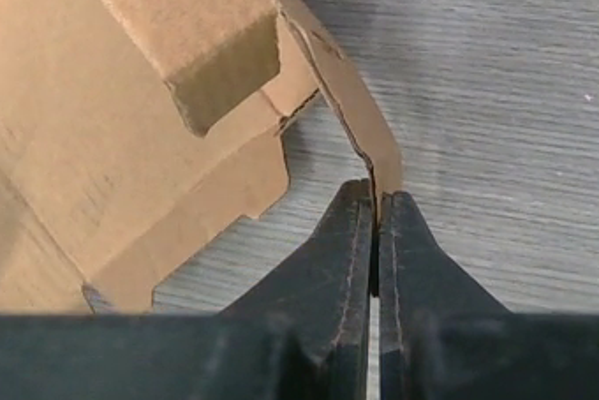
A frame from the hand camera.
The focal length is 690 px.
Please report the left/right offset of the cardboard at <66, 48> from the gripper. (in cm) Left by 10 cm.
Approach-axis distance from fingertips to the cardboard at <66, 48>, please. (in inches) 3 in.
